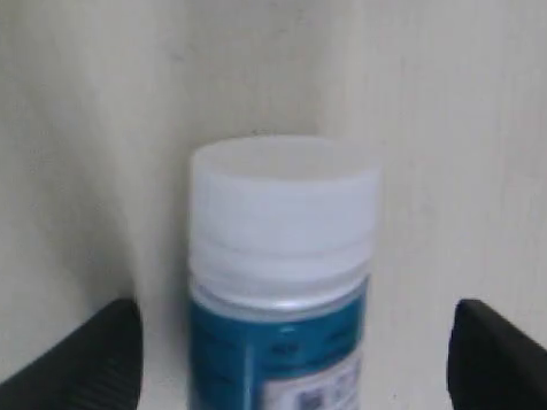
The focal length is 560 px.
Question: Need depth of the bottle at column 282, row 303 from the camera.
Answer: Approximately 0.099 m

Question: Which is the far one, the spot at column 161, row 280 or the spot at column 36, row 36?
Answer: The spot at column 161, row 280

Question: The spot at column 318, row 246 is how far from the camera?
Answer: Approximately 0.100 m

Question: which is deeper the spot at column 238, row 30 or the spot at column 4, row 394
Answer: The spot at column 238, row 30

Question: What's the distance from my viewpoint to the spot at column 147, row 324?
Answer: Approximately 0.123 m

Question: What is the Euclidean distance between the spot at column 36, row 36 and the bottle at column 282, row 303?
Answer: Approximately 0.062 m

